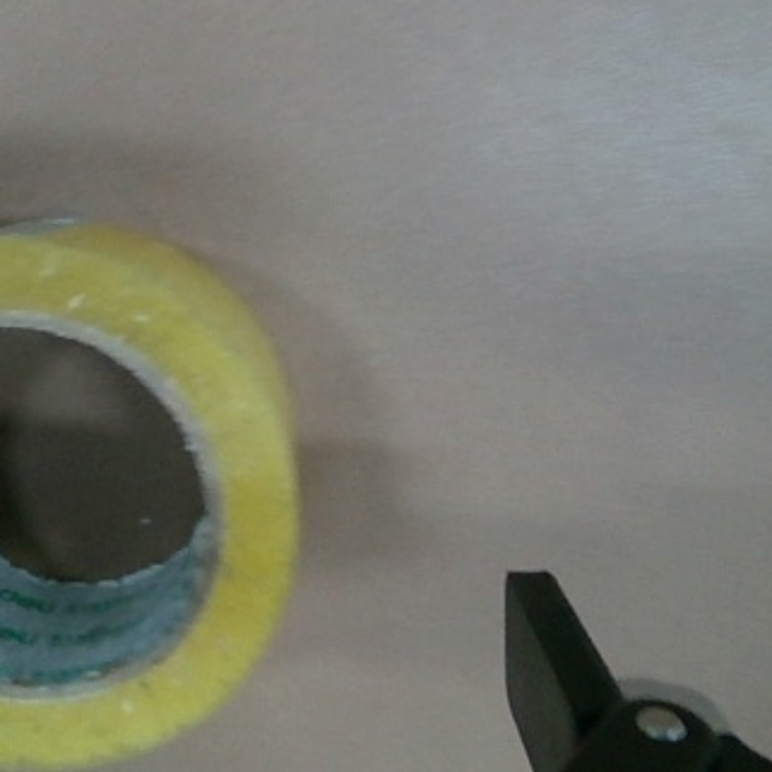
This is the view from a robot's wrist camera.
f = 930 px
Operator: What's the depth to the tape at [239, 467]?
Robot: Approx. 0.180 m
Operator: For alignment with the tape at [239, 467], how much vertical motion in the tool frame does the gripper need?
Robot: Up: 0.016 m
